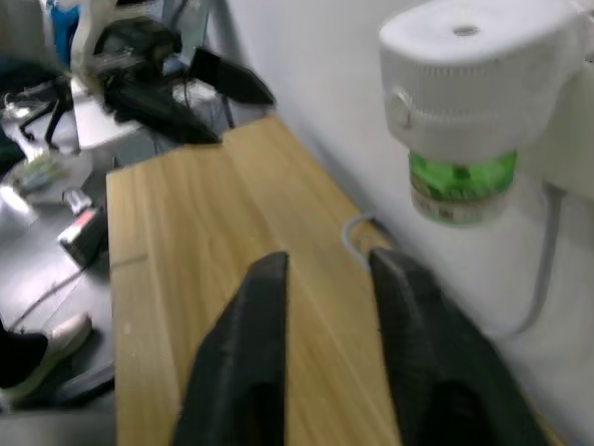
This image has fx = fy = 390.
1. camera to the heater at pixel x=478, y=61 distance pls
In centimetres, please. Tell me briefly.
About 12.1 cm from the camera.
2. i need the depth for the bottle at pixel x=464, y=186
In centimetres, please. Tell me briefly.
Around 15.9 cm.
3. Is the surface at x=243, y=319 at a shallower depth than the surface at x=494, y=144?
Yes
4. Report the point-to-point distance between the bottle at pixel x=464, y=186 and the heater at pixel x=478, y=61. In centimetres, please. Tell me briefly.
About 5.4 cm apart.
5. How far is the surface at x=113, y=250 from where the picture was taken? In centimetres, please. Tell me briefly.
It's roughly 50.1 cm from the lens.
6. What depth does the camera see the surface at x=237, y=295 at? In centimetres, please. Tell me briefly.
Roughly 7.9 cm.
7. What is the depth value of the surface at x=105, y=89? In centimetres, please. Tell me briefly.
Looks like 25.4 cm.
